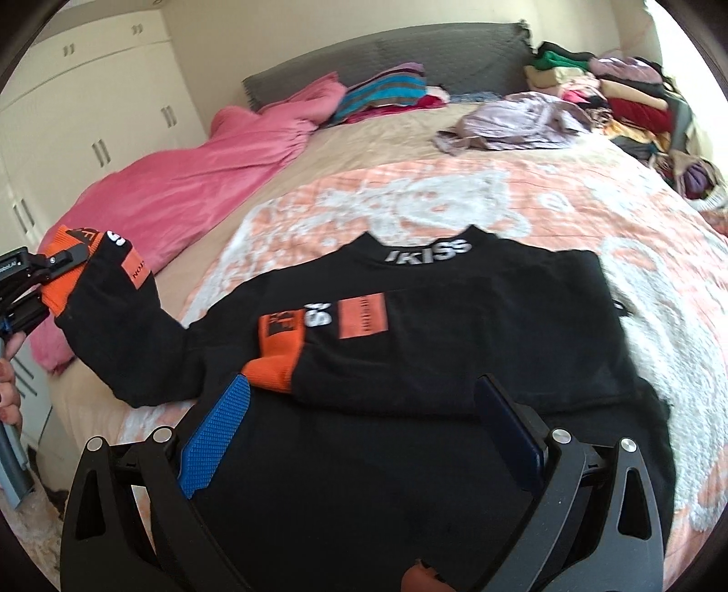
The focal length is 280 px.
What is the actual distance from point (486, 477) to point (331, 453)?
0.104 meters

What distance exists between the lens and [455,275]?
26.6 centimetres

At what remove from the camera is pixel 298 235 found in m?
0.435

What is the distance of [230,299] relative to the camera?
325mm

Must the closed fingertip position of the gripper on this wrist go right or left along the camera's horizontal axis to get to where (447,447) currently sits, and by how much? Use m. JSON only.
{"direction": "right", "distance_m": 0.053}

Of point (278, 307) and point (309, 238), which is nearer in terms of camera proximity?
point (278, 307)

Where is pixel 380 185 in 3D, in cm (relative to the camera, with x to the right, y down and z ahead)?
(3.5, -22.0, 51.0)

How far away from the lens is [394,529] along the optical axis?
12.3 centimetres

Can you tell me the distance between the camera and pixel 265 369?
0.220 m

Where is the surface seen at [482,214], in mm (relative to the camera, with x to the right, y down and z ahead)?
(171, -119, 358)

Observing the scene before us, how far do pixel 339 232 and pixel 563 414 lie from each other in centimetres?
36.7

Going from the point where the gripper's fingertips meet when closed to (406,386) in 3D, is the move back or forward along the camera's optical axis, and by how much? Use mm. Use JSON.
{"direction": "forward", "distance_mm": 60}

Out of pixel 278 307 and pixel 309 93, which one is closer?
pixel 278 307

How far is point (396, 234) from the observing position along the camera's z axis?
36.7 cm

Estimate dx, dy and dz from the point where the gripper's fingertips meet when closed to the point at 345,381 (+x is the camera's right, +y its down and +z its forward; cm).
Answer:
(-1.4, 2.5, 7.2)

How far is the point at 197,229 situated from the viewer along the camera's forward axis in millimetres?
628

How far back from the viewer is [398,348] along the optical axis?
0.733 ft

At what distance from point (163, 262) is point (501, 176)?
30.45 inches

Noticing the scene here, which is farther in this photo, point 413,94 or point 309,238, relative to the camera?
point 413,94

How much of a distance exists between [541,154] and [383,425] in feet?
2.274

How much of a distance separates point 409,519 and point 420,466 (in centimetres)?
3.7

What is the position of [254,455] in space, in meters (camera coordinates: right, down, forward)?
(-0.083, 0.120, 0.179)

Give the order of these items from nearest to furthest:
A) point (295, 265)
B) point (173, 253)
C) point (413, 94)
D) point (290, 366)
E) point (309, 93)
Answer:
point (290, 366), point (295, 265), point (173, 253), point (413, 94), point (309, 93)

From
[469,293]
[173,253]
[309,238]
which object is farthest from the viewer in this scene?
[173,253]

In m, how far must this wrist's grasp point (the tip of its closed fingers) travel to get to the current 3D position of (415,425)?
0.074

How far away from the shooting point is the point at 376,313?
0.258 m

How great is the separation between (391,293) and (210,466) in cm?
22.4
